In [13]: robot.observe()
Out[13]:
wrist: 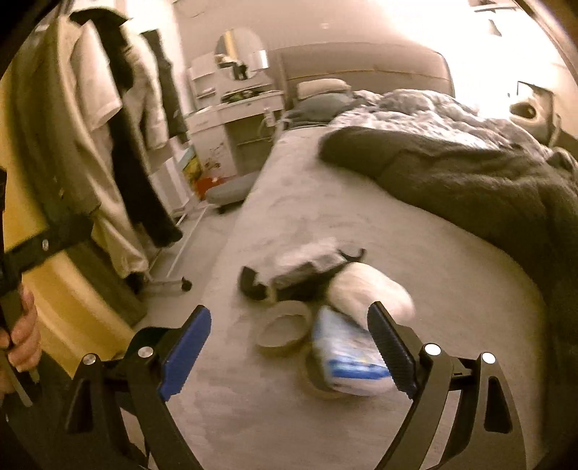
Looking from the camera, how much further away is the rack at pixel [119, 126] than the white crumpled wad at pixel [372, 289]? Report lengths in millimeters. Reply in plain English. 303 millimetres farther.
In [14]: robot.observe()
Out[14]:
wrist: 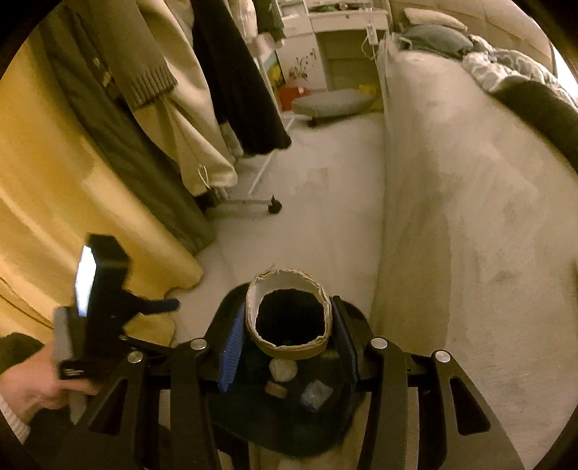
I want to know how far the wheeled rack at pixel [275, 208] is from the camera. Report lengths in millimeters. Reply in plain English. 762 millimetres.
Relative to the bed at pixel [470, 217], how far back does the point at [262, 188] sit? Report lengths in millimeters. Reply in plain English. The point at [262, 188] is 737 millimetres farther back.
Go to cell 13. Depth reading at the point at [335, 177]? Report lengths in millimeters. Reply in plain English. Roughly 448 millimetres.
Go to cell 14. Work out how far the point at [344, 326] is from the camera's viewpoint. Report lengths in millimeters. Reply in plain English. That's 89 millimetres.
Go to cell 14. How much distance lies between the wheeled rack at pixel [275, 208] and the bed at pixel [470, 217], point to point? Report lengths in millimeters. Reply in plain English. 661 millimetres or so.
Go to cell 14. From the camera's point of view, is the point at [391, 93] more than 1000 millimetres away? nope
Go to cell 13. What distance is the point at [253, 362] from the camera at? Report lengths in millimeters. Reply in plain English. Somewhere near 176 millimetres.
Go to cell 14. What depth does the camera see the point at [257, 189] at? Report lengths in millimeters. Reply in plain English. Roughly 878 millimetres.
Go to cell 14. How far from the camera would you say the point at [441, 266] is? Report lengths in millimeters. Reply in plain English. I'd say 147 millimetres.
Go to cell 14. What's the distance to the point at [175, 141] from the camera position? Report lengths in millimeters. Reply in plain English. The point at [175, 141] sits about 400 millimetres away.
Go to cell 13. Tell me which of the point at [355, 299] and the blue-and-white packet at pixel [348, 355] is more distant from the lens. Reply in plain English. the point at [355, 299]
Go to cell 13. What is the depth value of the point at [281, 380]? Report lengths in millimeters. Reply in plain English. The camera is 158 millimetres from the point at [281, 380].
